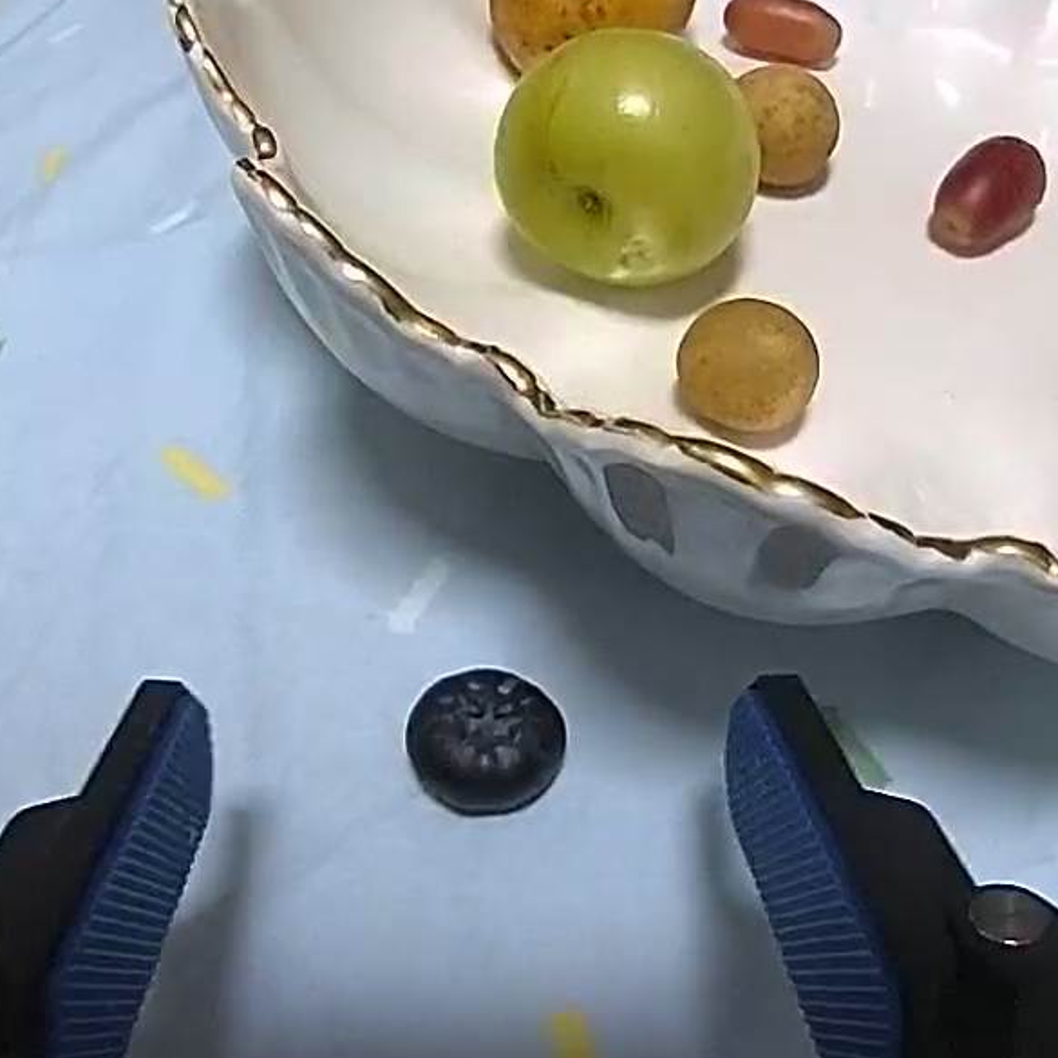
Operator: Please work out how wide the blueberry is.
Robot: approximately 22 mm
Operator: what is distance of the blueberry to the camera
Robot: approximately 146 mm
